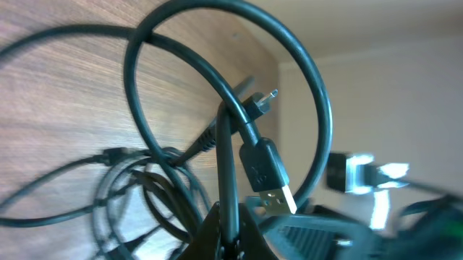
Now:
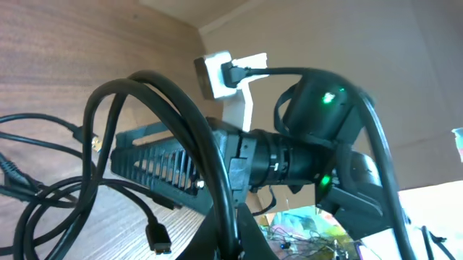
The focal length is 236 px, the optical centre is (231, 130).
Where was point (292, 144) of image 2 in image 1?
moved
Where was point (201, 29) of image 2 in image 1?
[282, 64]
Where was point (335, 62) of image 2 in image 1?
[416, 144]
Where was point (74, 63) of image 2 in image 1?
[175, 62]
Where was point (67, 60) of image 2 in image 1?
[170, 57]
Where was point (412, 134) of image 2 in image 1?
out of view
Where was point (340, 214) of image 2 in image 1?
moved
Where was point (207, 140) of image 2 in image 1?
moved
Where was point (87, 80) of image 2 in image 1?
[178, 81]
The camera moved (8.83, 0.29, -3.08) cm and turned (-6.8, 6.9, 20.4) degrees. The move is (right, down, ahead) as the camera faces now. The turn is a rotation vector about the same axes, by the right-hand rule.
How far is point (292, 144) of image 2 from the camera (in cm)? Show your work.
Match in image 1: it moved, so can't triangulate
Depth by eye ≈ 23.2 cm
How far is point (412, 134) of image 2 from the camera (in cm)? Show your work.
Match in image 1: out of view, so can't triangulate
Depth by eye ≈ 72.5 cm
